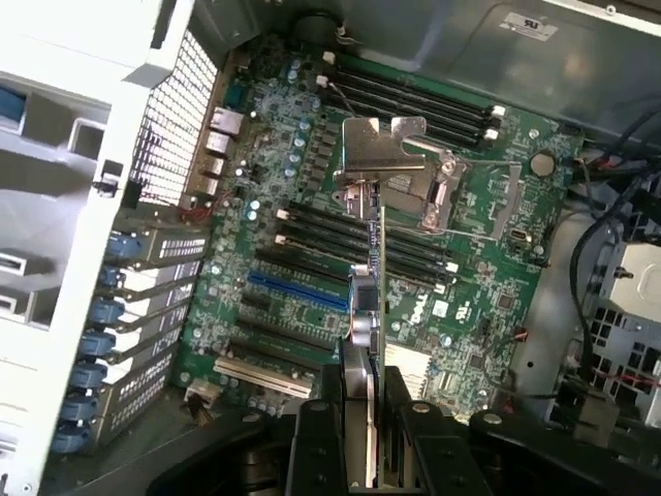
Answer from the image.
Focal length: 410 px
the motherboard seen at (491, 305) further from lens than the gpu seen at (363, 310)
yes
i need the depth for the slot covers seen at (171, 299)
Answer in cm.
31.0
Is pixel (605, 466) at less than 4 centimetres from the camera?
no
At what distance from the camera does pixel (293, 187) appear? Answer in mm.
351
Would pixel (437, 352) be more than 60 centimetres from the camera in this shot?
no
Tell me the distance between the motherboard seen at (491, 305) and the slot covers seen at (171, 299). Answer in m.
0.264
